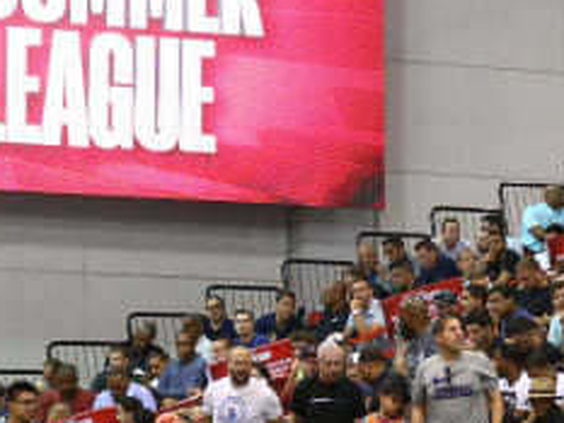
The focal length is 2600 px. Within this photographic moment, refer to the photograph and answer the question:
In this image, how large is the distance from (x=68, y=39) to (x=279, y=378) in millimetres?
4696

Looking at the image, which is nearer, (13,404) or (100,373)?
(13,404)

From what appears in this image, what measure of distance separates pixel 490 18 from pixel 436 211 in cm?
235

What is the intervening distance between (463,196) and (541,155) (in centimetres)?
99

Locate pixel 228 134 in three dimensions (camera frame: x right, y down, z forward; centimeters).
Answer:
(-51, -74, 2477)

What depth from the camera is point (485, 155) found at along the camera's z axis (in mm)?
26369

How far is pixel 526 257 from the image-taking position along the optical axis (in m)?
20.8

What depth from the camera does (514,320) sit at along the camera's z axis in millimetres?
17761

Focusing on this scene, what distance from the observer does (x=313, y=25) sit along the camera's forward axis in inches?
986

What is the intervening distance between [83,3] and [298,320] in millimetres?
3762

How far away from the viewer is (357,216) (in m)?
25.7

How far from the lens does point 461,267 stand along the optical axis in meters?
22.3

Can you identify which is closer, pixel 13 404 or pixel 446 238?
pixel 13 404

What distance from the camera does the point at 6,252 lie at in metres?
24.8

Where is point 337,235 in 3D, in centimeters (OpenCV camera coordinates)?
(55, 24, 2564)

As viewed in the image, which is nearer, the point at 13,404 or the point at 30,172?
the point at 13,404

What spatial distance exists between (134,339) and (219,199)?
2.54m

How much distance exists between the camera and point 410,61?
2612 centimetres

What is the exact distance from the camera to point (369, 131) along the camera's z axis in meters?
25.1

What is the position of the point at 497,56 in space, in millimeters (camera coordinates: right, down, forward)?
(2205, -1585, 26519)

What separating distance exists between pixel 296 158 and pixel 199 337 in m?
4.27
